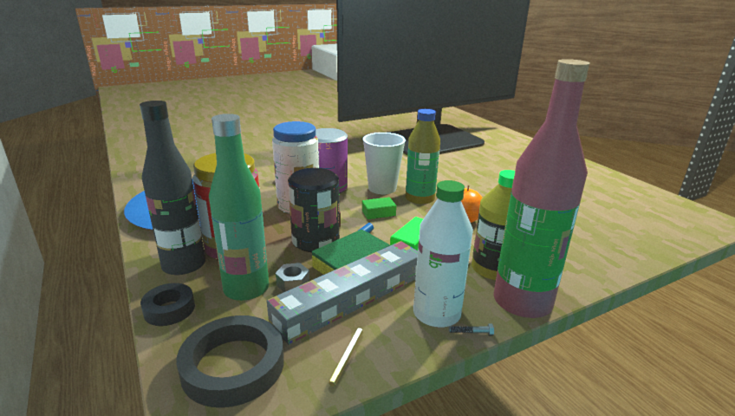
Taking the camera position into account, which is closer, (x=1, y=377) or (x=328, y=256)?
(x=328, y=256)

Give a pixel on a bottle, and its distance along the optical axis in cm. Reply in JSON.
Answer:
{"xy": [544, 203], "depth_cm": 51.2}

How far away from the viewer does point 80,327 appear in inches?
57.63

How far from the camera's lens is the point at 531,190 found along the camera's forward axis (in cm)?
51.5

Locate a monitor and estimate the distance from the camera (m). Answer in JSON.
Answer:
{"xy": [426, 59], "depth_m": 1.054}

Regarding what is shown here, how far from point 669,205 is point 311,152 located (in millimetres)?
664

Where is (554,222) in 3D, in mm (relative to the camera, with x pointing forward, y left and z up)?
(520, -207, -16)

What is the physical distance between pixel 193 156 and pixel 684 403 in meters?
1.398

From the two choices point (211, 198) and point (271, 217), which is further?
point (271, 217)

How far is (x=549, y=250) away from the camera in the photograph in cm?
53.7

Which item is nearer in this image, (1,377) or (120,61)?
(1,377)

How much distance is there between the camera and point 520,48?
1173 millimetres

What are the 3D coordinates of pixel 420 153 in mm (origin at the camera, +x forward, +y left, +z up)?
(813, -92, 94)

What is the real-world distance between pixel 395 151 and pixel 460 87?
1.268 feet

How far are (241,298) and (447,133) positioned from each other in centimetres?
75.5

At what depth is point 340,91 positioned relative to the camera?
38.79 inches

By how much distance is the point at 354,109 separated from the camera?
40.14 inches

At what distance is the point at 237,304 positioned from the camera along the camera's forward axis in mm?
594

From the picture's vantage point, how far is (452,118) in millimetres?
1347
